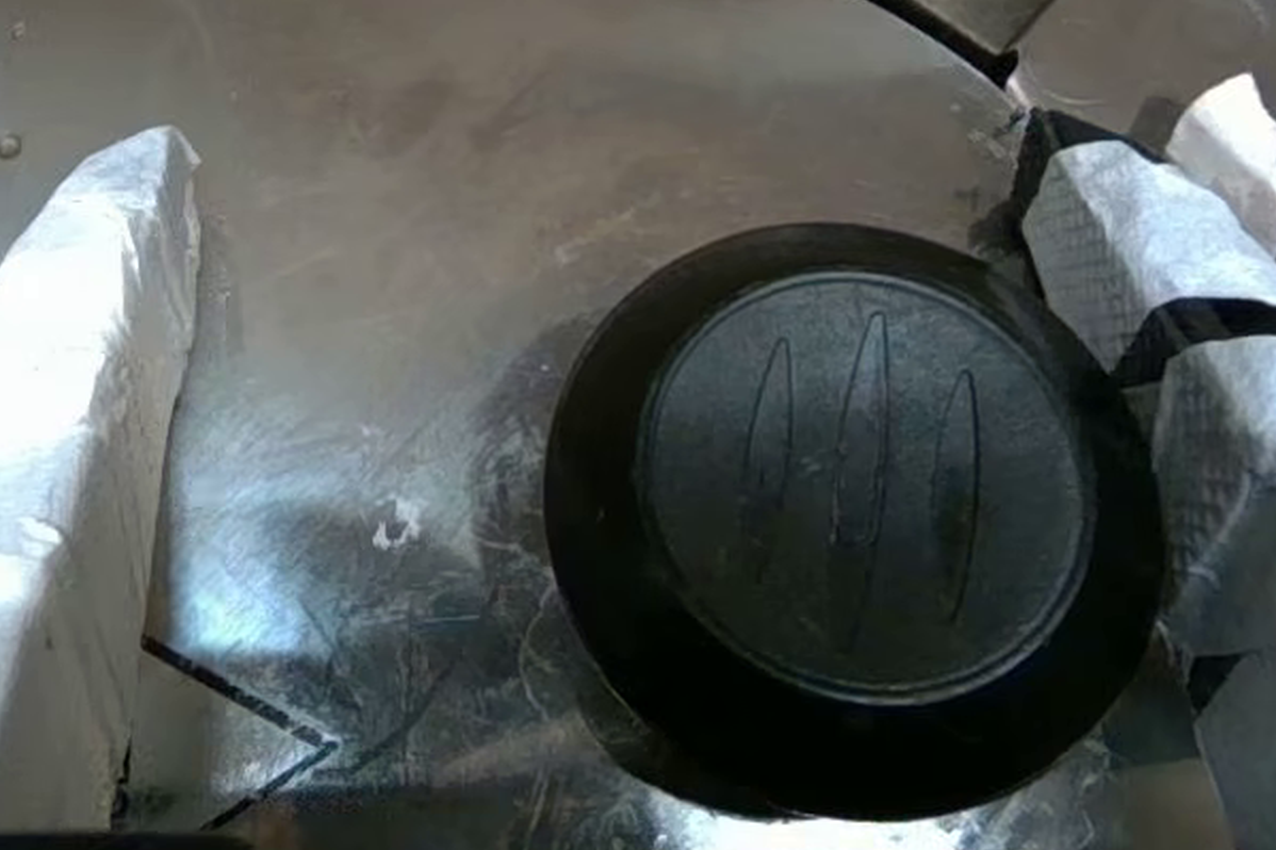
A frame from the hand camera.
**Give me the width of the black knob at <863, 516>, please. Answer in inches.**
1.6 inches

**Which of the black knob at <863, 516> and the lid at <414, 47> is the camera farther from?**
the lid

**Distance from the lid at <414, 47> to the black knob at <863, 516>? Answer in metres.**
0.062 metres

